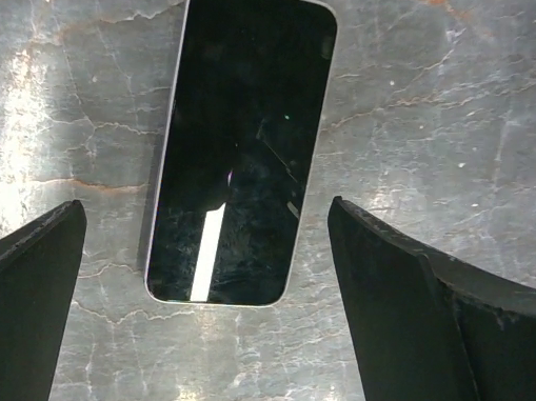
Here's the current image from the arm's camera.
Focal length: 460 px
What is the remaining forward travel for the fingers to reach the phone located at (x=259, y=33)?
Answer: 9.2 centimetres.
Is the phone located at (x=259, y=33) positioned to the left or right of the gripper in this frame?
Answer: Right.
